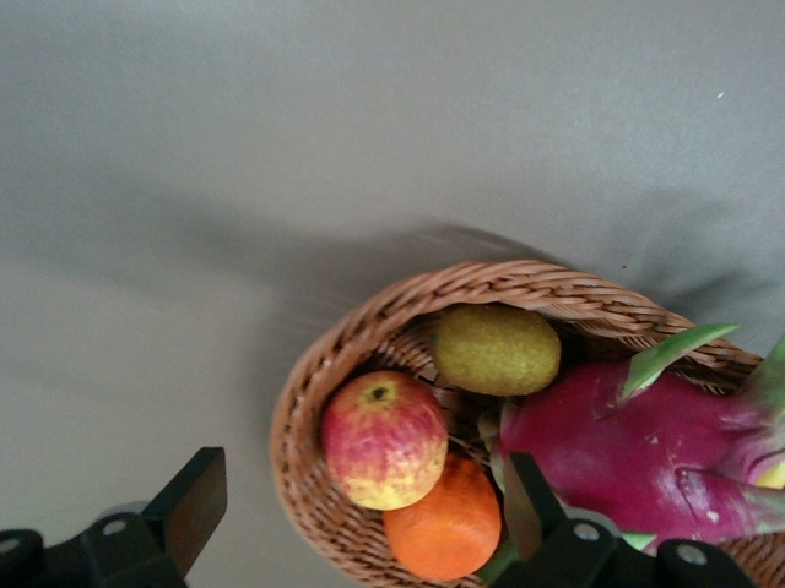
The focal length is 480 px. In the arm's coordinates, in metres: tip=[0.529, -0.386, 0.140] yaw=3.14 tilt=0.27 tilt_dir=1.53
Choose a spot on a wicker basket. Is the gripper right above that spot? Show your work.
Wicker basket: at (593, 311)
Spot straight below the gripper: (378, 351)
Error right in the picture ~ 0.104 m
Error up in the picture ~ 0.029 m
Picture right, in the arm's axes = (cos(yaw), sin(yaw)) = (cos(3.14), sin(3.14)) = (-1.000, 0.002)
Picture up, in the arm's axes = (-sin(yaw), cos(yaw)) = (-0.002, -1.000)
Move = error right * picture right + error up * picture up = 0.104 * (-1.000, 0.002) + 0.029 * (-0.002, -1.000) = (-0.104, -0.029) m
Target = tip + move = (0.529, -0.386) + (-0.104, -0.029) = (0.425, -0.415) m
Distance to move = sqrt((-0.104)**2 + (-0.029)**2) = 0.108 m
Lined up (within 0.02 m)? 0.108 >= 0.02, so no
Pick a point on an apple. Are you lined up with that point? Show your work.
Apple: at (383, 423)
Spot straight below the gripper: (378, 351)
Error right in the picture ~ 0.003 m
Error up in the picture ~ -0.028 m
Picture right, in the arm's axes = (cos(yaw), sin(yaw)) = (cos(3.14), sin(3.14)) = (-1.000, 0.002)
Picture up, in the arm's axes = (-sin(yaw), cos(yaw)) = (-0.002, -1.000)
Move = error right * picture right + error up * picture up = 0.003 * (-1.000, 0.002) + (-0.028) * (-0.002, -1.000) = (-0.003, 0.028) m
Target = tip + move = (0.529, -0.386) + (-0.003, 0.028) = (0.526, -0.358) m
Distance to move = sqrt((-0.003)**2 + 0.028**2) = 0.028 m
Lined up (within 0.02 m)? 0.028 >= 0.02, so no
